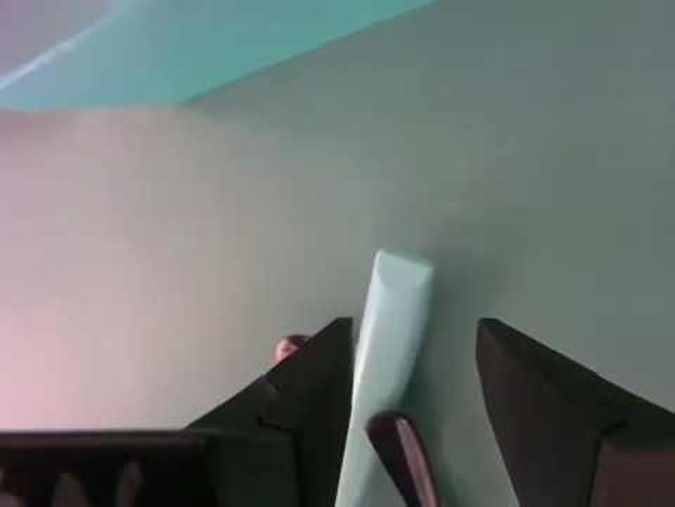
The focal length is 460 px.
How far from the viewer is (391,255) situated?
0.479ft

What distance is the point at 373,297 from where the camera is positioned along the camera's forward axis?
146 mm

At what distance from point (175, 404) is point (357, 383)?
0.103 meters

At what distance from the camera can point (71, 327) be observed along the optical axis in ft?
0.767

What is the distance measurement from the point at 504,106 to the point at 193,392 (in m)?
0.169

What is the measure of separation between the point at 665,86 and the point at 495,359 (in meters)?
0.085

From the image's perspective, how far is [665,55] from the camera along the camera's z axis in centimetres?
10.8

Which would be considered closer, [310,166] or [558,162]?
[558,162]

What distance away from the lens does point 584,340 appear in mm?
128

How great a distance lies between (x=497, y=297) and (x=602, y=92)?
0.064 meters

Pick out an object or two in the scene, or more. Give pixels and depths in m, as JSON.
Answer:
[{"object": "pale blue-handled spoon", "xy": [390, 338], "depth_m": 0.145}]

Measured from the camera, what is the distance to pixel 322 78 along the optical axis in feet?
0.494

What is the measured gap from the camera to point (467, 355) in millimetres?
145

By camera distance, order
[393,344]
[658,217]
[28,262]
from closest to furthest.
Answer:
[658,217], [393,344], [28,262]

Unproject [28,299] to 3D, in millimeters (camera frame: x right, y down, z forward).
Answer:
(-158, 24, 245)

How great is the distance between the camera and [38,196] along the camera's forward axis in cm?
22.7

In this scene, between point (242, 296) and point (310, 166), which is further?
point (242, 296)

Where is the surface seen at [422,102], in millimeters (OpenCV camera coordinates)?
(26, -46, 137)
